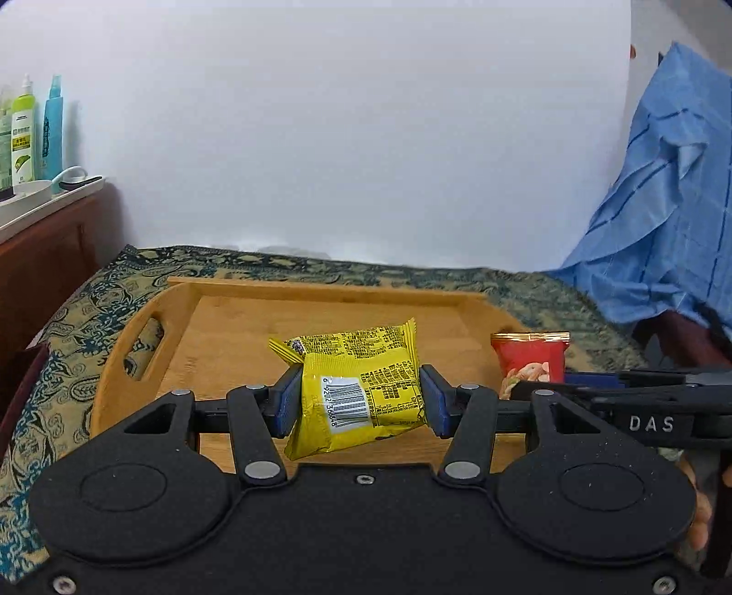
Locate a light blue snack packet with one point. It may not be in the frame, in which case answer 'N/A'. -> N/A
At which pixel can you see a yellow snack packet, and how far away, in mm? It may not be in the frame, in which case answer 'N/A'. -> (354, 389), 133 millimetres
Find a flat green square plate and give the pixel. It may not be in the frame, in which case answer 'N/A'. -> N/A
